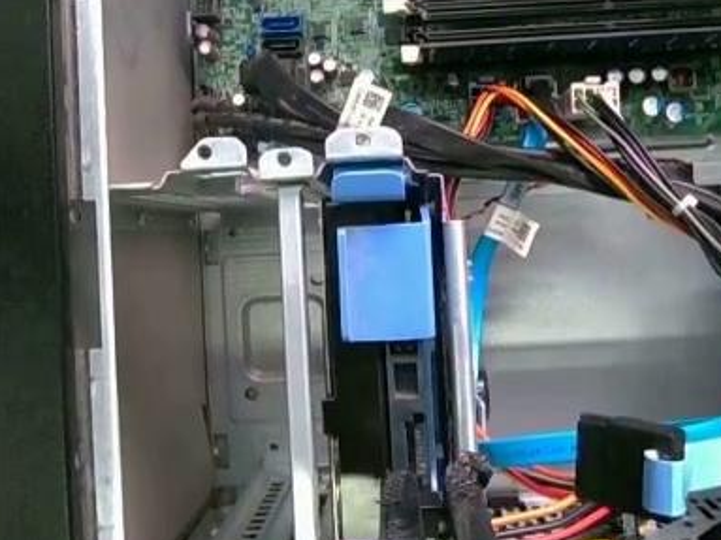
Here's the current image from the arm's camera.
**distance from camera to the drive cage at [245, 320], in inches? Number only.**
12.8

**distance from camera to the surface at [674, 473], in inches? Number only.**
4.3

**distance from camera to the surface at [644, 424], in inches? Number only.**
4.5

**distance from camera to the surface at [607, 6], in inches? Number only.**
11.4

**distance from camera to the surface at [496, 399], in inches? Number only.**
12.8

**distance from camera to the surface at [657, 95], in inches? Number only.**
11.6

